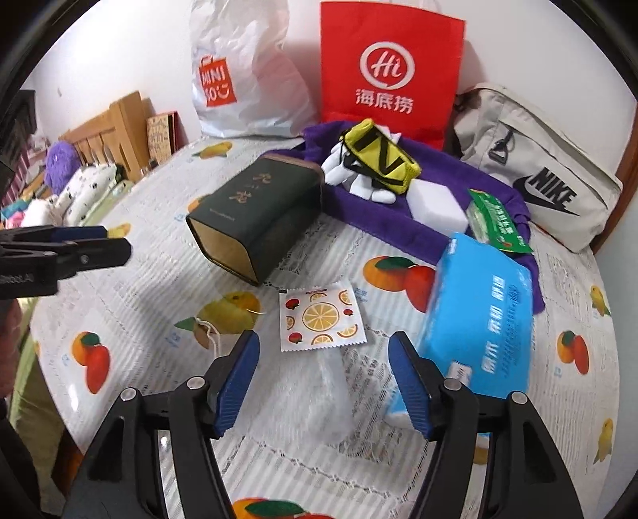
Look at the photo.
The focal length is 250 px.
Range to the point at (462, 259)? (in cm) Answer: That's 16.9 cm.
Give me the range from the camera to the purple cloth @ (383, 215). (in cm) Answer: Estimated at 23.5 cm.
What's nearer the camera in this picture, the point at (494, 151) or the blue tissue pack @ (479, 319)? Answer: The blue tissue pack @ (479, 319) is in front.
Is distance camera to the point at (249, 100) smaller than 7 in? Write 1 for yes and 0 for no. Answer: 0
